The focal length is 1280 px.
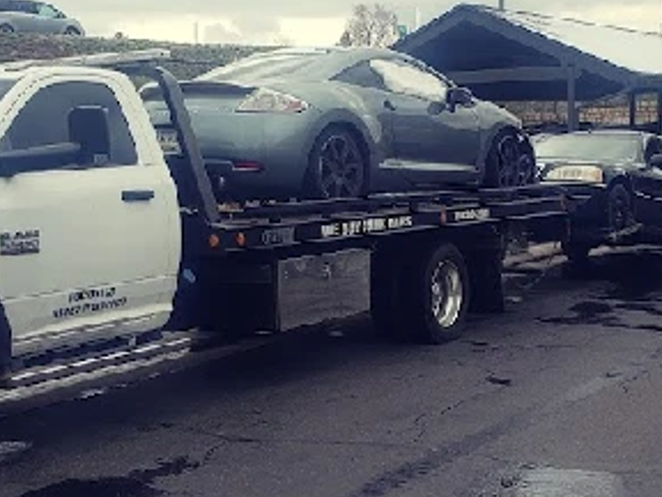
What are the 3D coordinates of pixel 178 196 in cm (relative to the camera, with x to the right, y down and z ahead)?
(-99, -33, 825)

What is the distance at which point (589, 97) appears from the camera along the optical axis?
27.6 meters

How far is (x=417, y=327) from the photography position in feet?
35.8

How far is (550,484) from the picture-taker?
21.9 feet

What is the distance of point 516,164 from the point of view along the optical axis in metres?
12.8

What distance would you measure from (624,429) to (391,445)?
5.00 ft

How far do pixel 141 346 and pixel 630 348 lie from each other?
4.83 metres

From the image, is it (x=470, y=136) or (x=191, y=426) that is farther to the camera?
(x=470, y=136)

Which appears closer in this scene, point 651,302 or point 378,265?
point 378,265

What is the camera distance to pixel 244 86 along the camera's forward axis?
9600mm

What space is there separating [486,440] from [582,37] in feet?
56.2

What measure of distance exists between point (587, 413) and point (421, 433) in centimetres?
128

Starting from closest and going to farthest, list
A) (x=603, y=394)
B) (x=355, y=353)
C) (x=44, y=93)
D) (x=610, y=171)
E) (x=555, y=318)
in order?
(x=44, y=93) → (x=603, y=394) → (x=355, y=353) → (x=555, y=318) → (x=610, y=171)

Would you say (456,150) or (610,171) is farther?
(610,171)

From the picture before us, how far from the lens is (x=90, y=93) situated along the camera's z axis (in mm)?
7741

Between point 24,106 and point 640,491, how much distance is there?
393 centimetres

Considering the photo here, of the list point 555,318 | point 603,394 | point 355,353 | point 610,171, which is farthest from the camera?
point 610,171

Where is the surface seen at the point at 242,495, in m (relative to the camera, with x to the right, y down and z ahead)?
(-0.45, 1.25, 6.40)

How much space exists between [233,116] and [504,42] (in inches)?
616

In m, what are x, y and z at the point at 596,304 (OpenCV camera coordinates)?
(2.80, 0.61, 13.81)

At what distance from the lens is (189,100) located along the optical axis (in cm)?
942

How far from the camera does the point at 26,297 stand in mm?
6860

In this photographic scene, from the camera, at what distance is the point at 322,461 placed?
709 centimetres
